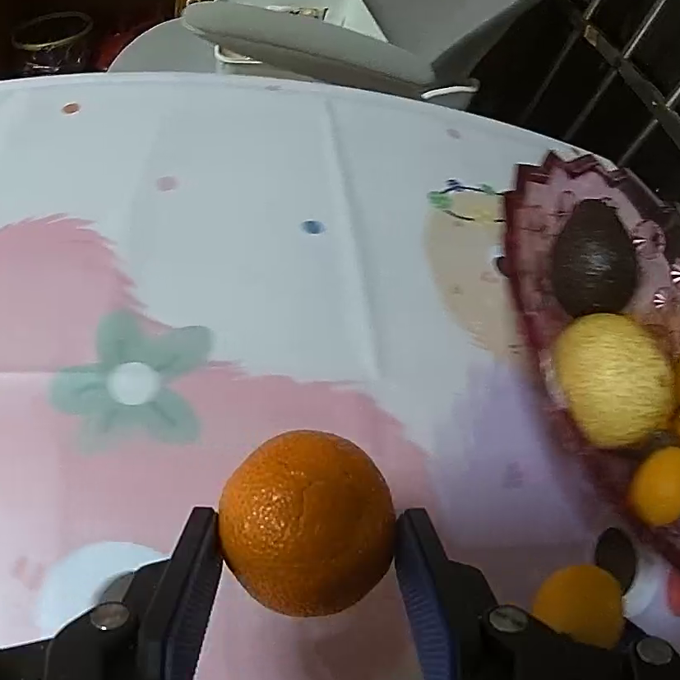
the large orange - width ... 39mm
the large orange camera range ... 100mm
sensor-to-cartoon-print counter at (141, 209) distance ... 259mm
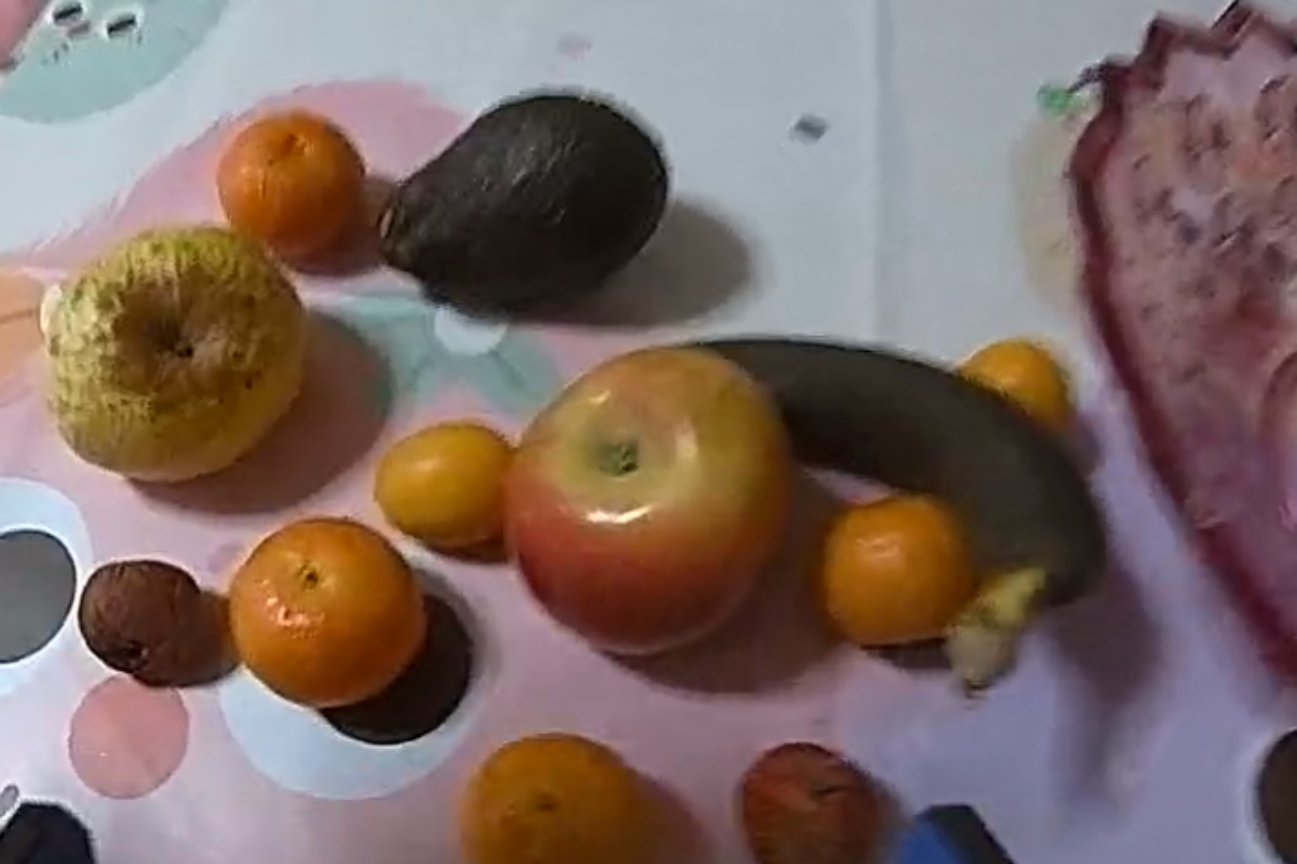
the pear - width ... 67mm
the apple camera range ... 229mm
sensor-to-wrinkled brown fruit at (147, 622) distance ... 264mm
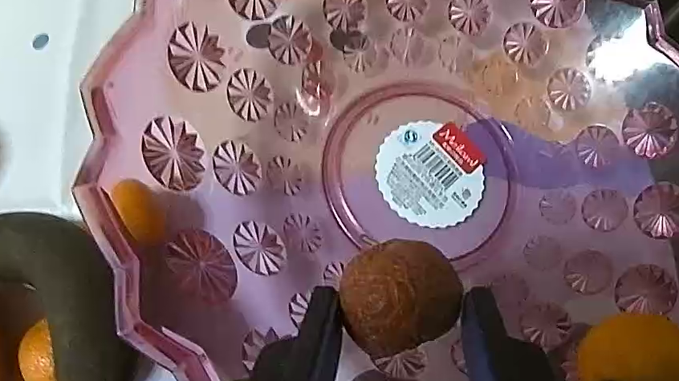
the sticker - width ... 54mm
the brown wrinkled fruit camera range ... 105mm
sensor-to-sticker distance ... 233mm
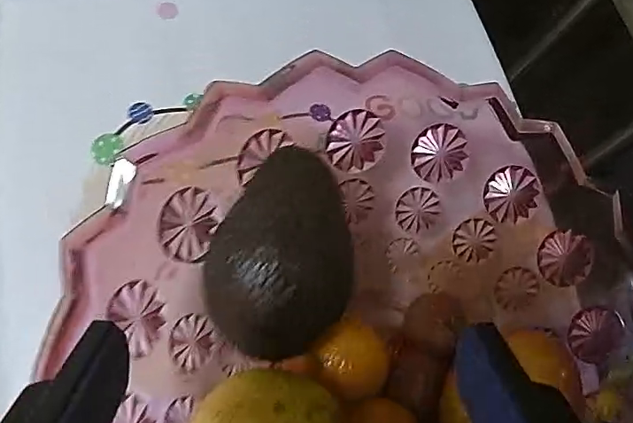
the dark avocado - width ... 55mm
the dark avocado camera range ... 185mm
